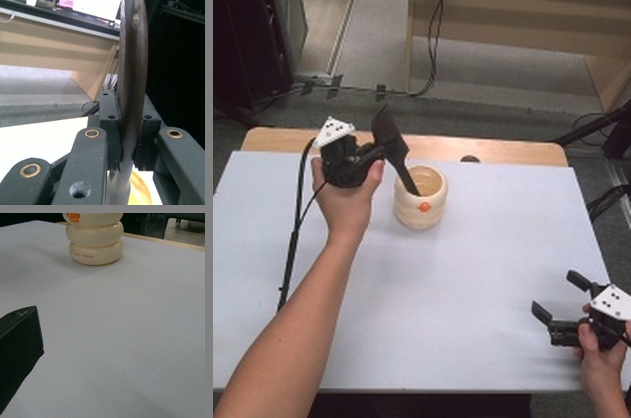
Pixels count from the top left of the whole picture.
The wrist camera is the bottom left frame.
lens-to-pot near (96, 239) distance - 304 mm
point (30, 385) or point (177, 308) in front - Point (30, 385)
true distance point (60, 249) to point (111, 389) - 359 mm
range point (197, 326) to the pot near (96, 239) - 209 mm
